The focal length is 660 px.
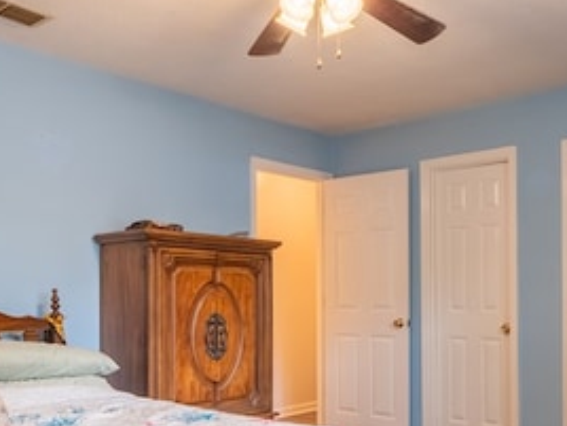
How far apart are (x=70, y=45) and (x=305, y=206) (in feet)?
10.5

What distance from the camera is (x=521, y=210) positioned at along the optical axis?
13.4 ft

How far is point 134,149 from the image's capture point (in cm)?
391

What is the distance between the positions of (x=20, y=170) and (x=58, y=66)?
59cm

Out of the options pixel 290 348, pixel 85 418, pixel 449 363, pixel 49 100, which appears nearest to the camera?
pixel 85 418

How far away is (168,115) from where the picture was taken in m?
4.10

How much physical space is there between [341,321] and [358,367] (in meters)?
0.38

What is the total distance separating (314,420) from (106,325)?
2586 millimetres

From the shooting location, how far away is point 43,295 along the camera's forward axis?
343cm

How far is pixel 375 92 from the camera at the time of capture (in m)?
4.14

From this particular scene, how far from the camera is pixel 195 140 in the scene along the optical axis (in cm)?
423

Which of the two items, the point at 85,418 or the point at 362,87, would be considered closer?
the point at 85,418

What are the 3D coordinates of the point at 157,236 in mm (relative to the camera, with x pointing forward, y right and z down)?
(3398, -631, 133)

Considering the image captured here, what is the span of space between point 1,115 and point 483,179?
288 cm

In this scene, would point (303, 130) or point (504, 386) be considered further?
point (303, 130)

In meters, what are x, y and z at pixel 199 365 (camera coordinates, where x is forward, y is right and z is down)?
(3.49, -0.44, 0.83)

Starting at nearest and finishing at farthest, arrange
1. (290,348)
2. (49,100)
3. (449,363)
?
(49,100) → (449,363) → (290,348)

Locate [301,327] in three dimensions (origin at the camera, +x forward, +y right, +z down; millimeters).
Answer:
(6030, 176, 1079)

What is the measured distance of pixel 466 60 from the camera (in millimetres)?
3576

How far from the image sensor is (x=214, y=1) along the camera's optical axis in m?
2.91

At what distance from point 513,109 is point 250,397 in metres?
2.44

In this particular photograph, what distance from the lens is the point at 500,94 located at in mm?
4154

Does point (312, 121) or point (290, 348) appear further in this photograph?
point (290, 348)
